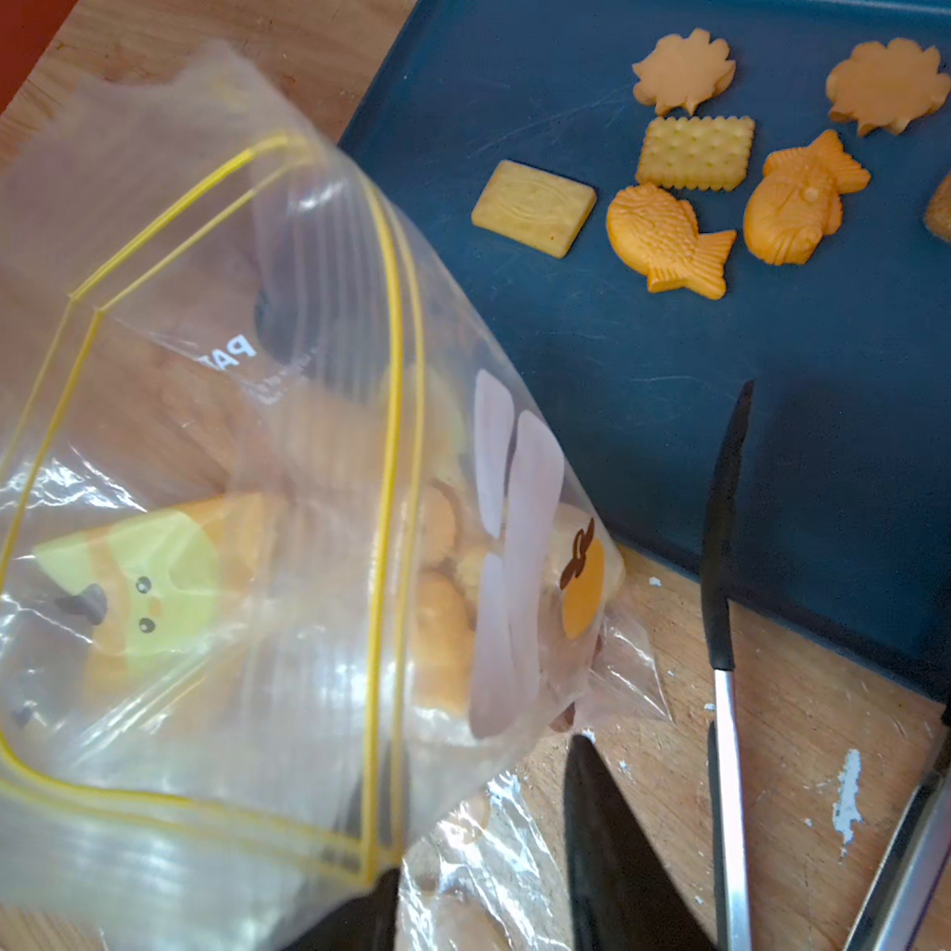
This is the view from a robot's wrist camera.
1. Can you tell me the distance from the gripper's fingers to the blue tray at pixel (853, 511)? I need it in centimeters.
The fingertips are 18 cm from the blue tray at pixel (853, 511).
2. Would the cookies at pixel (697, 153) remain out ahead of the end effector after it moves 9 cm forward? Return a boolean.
true
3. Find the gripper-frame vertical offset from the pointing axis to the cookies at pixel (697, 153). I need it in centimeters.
For the arm to point straight at the cookies at pixel (697, 153), its up/down shift in the gripper's frame is 10 cm up.
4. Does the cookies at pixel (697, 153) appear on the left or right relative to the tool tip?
I'd say right.
